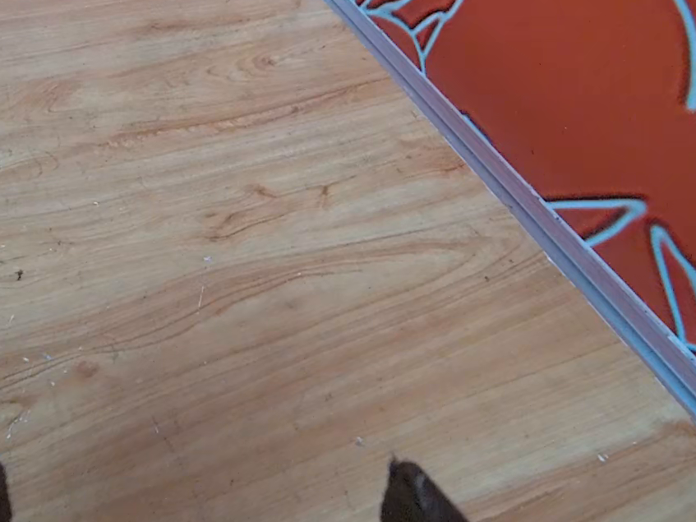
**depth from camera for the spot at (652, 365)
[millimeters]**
336 millimeters.

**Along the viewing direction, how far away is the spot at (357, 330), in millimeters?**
297 millimeters.

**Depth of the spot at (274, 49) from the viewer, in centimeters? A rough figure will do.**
41 centimeters.

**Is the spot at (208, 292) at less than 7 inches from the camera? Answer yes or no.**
No.

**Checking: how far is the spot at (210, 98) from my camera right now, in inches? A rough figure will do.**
14 inches.

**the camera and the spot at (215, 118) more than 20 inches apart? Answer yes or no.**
No.

